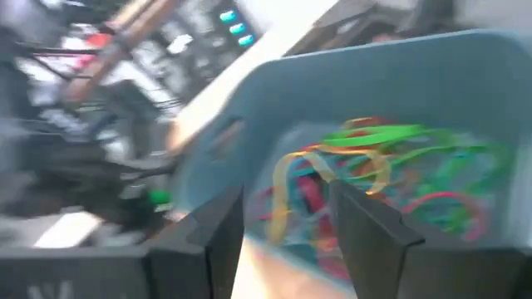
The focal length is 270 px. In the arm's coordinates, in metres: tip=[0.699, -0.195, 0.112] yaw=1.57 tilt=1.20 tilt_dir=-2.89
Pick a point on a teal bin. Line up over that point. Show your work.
Teal bin: at (445, 80)
Spot straight below the gripper: (369, 272)
Error right in the image ≈ 0.086 m
Error up in the image ≈ 0.083 m
Image right, in the arm's axes = (cos(yaw), sin(yaw)) = (cos(1.57), sin(1.57)) = (0.001, 1.000)
Image up, in the arm's axes = (-sin(yaw), cos(yaw)) = (-1.000, 0.001)
Move = error right × image right + error up × image up = 0.086 × (0.001, 1.000) + 0.083 × (-1.000, 0.001) = (-0.083, 0.086) m
New position = tip + move = (0.699, -0.195) + (-0.083, 0.086) = (0.616, -0.109) m
Length of the move = √((-0.083)² + 0.086²) = 0.120 m
Already lined up (within 0.02 m)? 0.120 ≥ 0.02, so no
